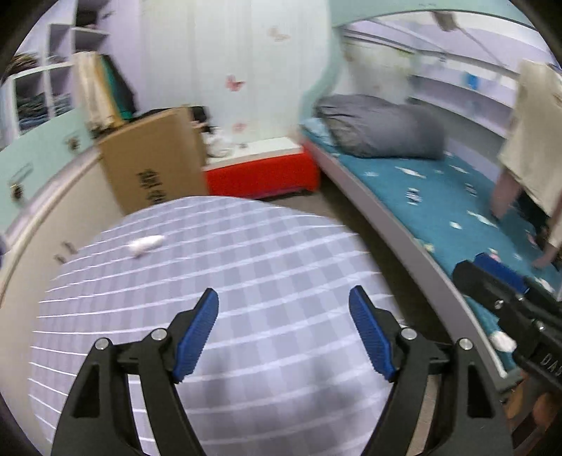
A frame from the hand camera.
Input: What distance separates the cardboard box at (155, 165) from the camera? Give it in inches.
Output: 33.4 in
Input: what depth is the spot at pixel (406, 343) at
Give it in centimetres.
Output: 6.4 cm
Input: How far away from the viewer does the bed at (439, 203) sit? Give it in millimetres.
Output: 820 mm
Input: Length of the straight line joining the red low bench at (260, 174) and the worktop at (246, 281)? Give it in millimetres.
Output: 1270 mm
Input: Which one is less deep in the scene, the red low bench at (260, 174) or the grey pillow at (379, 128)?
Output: the grey pillow
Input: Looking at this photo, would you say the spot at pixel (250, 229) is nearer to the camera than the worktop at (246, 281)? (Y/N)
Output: N
